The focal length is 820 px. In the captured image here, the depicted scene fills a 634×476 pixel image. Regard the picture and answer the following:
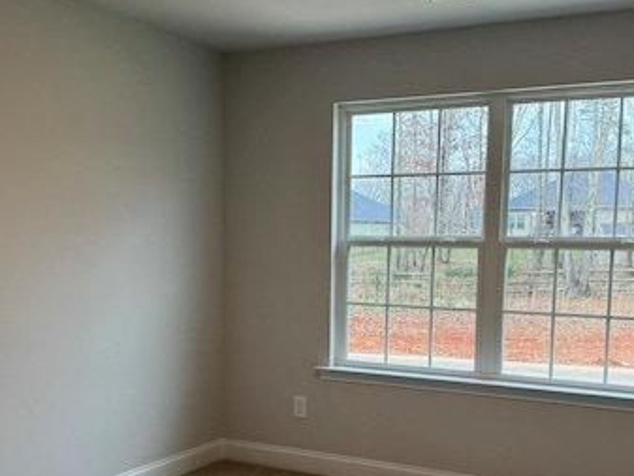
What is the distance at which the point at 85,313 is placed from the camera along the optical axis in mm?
3844

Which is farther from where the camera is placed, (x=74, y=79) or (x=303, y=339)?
(x=303, y=339)

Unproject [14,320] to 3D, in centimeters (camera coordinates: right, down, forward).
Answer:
(-129, 36, 348)

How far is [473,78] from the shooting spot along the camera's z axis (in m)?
4.14

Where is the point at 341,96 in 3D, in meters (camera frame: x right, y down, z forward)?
(0.13, -0.75, 4.48)

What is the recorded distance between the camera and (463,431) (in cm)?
413

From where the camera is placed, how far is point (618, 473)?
12.3ft

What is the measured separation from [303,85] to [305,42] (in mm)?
224

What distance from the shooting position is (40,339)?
3.60 m

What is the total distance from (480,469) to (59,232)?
92.9 inches

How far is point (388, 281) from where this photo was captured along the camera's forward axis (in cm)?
445

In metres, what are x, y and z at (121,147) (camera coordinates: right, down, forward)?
(-0.95, -0.43, 4.06)

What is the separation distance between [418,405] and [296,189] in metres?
1.37

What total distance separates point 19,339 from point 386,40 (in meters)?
2.35

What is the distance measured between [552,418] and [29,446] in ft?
8.03

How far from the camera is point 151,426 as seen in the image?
4246 millimetres

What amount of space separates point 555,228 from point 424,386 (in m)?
1.04

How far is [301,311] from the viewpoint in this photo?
4587 mm

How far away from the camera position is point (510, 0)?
3697 millimetres

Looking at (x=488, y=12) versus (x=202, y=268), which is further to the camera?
(x=202, y=268)

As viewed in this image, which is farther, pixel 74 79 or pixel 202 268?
pixel 202 268
